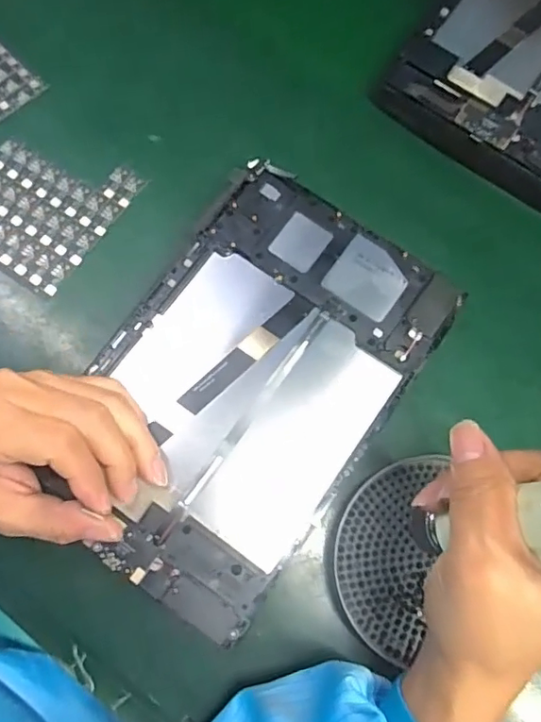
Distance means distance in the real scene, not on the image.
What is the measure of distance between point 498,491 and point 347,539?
0.392 ft

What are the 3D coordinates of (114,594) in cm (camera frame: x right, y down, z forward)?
(-9.0, 13.5, 30.0)

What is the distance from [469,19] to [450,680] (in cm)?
40.4

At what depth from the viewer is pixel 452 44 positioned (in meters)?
0.393

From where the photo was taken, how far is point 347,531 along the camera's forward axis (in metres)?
0.300

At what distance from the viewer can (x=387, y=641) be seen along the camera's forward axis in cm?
28.5

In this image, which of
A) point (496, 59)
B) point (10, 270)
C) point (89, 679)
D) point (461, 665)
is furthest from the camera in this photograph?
point (496, 59)

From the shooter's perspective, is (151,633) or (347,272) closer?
(151,633)

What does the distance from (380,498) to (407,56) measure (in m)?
0.294

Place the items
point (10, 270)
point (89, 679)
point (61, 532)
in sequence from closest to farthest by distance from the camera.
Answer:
point (61, 532)
point (89, 679)
point (10, 270)

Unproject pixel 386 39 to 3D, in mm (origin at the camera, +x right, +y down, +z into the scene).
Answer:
(78, -218, 400)

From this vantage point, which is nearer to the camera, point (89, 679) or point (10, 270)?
point (89, 679)

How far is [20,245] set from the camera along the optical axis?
346 mm

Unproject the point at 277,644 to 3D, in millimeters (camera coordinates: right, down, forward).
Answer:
(3, 155, 285)

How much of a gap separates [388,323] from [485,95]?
0.582ft

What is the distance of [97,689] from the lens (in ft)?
0.894

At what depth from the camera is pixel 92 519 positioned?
0.236 meters

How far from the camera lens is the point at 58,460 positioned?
0.733 ft

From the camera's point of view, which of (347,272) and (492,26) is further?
(492,26)

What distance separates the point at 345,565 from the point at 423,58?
332 millimetres

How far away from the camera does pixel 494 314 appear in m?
0.357

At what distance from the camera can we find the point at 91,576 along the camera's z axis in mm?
303

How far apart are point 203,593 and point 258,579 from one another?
29 millimetres
